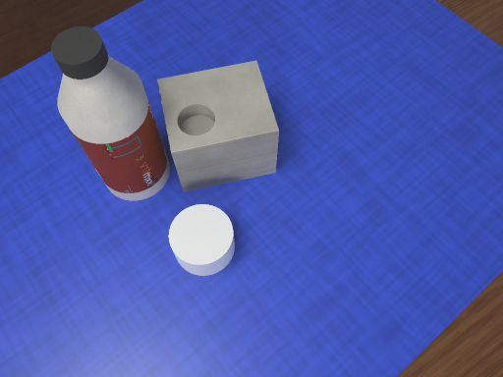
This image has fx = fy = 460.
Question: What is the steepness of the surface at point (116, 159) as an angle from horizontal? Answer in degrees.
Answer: 90

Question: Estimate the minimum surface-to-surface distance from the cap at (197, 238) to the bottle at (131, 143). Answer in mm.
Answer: 41

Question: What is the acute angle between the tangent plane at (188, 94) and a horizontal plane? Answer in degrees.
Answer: 0

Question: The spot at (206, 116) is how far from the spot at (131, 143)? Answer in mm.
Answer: 73

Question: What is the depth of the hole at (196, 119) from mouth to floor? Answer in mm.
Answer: 15

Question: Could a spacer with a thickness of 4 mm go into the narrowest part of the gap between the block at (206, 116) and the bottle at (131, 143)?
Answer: yep

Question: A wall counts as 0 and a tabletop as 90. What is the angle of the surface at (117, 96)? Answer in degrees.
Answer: 28

